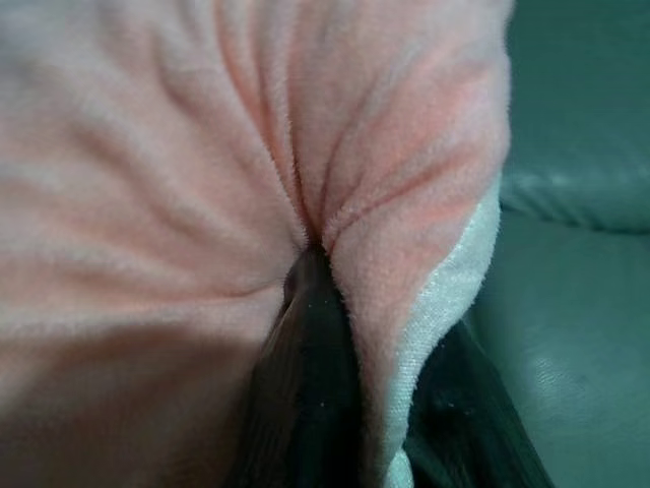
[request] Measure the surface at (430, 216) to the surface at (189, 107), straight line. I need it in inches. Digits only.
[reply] 2.1
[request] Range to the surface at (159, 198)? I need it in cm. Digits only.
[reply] 8.4
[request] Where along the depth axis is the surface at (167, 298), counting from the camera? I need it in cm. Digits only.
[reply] 8.3
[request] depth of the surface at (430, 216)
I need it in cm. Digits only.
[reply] 6.7
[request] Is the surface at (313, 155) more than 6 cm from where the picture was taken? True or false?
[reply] True.
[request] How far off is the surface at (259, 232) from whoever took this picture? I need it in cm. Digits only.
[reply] 9.0
